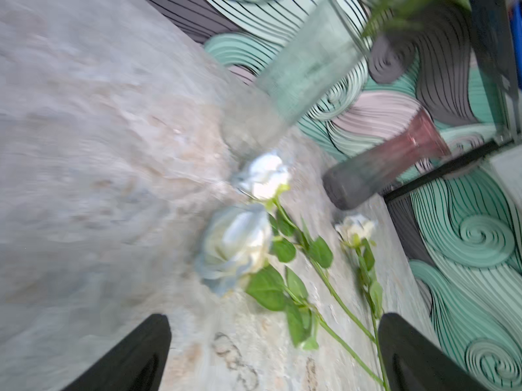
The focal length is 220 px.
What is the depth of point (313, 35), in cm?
22.7
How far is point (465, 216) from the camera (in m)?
0.660
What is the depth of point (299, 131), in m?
0.529
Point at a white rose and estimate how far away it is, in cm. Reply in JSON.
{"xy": [239, 234], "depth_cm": 19.4}
